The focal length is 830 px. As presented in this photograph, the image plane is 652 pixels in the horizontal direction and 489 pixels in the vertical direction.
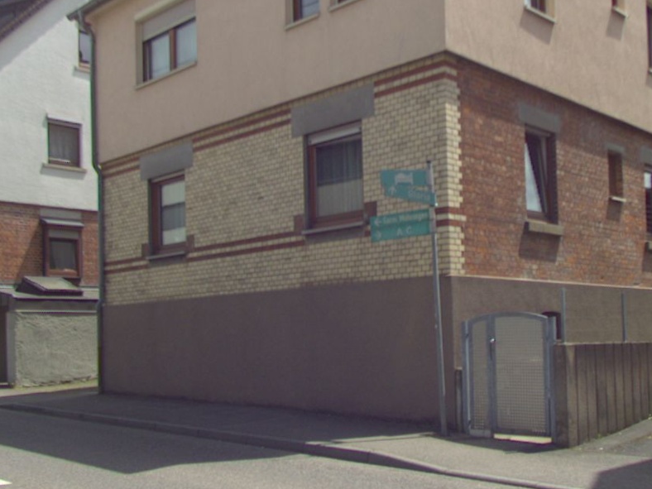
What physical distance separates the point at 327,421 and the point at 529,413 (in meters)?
2.75

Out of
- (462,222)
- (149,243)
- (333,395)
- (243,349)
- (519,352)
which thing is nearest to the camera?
(519,352)

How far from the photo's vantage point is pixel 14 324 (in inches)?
748

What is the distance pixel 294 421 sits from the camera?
432 inches

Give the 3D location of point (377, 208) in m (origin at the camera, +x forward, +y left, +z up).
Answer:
(11.33, -0.71, 0.48)

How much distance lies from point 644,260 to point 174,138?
339 inches

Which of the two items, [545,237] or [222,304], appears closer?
[545,237]

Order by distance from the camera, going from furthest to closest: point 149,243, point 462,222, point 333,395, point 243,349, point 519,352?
point 149,243 > point 243,349 > point 333,395 > point 462,222 > point 519,352

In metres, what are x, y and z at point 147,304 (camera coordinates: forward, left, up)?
(15.07, 3.25, -1.07)

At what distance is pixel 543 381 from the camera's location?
937 centimetres

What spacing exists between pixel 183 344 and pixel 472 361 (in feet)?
19.6

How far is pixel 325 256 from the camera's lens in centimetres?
1201

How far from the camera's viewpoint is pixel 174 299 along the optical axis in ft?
47.5

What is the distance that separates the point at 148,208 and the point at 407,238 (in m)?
6.26

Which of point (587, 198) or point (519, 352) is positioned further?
point (587, 198)

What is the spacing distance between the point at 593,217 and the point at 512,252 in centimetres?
258

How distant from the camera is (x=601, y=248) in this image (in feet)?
44.0

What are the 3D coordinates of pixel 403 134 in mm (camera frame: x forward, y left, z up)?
(11113, -1032, 1414)

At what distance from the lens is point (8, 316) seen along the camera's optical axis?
21.5 metres

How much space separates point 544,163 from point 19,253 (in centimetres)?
1480

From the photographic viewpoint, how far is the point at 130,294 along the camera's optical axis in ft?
51.2

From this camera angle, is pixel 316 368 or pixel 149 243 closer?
pixel 316 368

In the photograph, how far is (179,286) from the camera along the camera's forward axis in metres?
14.5
